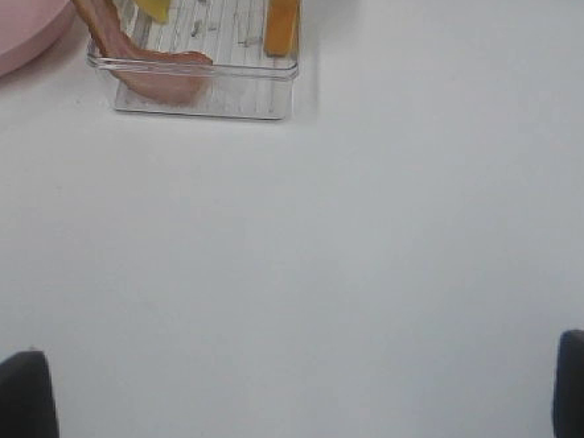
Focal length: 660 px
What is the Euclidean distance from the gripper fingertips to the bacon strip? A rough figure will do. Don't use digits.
thirty-six centimetres
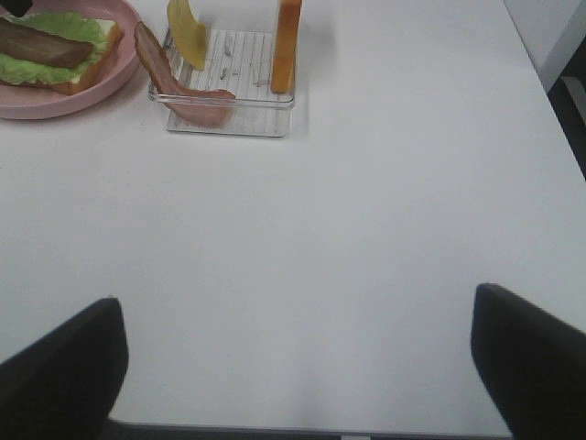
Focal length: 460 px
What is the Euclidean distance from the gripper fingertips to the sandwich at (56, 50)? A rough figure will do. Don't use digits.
forty-five centimetres
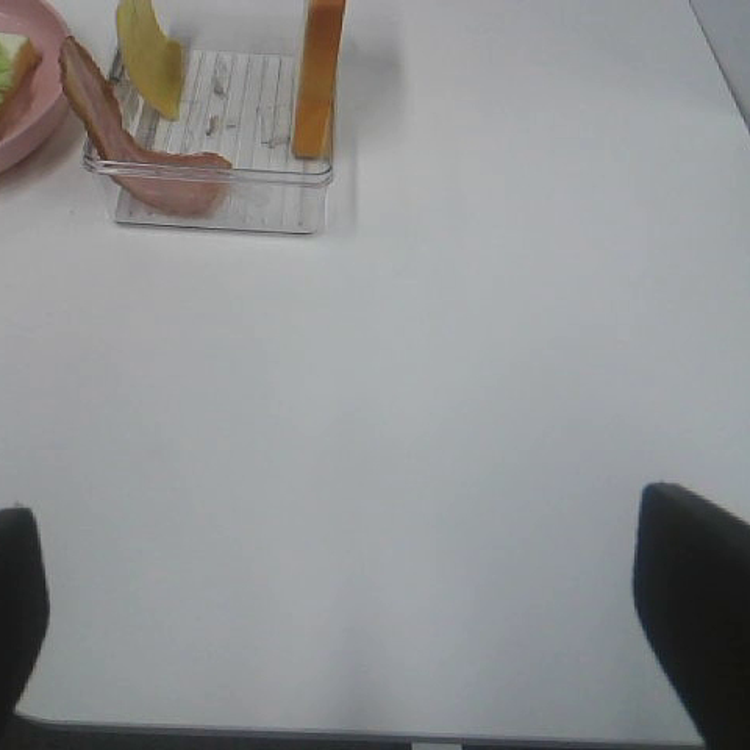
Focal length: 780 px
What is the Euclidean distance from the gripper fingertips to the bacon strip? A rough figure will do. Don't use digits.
thirty-six centimetres
